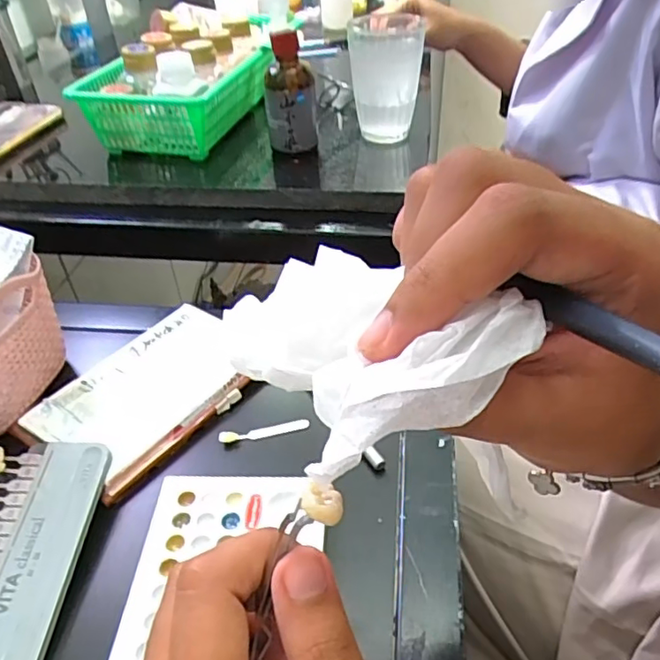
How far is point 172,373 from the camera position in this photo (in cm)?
40.1

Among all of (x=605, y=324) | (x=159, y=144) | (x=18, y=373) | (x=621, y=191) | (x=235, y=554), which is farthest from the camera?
(x=621, y=191)

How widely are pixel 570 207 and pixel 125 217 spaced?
0.44 metres

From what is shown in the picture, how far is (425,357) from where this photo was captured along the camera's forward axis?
0.388ft

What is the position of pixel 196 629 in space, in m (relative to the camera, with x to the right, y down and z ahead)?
(-0.031, 0.071, 0.135)

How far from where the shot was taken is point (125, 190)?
0.50 metres

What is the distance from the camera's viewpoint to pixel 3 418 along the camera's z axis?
14.46 inches

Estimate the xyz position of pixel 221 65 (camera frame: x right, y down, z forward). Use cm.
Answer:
(-10.0, -24.3, 55.9)

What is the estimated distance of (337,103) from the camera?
673mm

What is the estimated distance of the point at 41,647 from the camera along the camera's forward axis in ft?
0.88

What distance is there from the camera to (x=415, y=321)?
120mm

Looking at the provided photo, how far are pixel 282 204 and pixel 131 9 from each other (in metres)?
0.75

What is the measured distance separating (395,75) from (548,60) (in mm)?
206

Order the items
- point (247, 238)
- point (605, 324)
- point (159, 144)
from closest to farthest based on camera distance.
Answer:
point (605, 324)
point (247, 238)
point (159, 144)

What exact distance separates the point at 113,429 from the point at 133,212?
0.21m

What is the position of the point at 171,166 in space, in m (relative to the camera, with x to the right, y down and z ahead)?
(-0.140, -0.144, 0.535)

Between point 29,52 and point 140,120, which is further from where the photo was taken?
point 29,52

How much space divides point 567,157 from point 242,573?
60.5 cm

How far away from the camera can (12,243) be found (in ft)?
1.27

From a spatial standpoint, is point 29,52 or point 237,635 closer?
point 237,635

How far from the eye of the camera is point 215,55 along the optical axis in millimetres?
545

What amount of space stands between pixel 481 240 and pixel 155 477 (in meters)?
0.28

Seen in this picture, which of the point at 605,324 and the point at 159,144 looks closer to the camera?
the point at 605,324
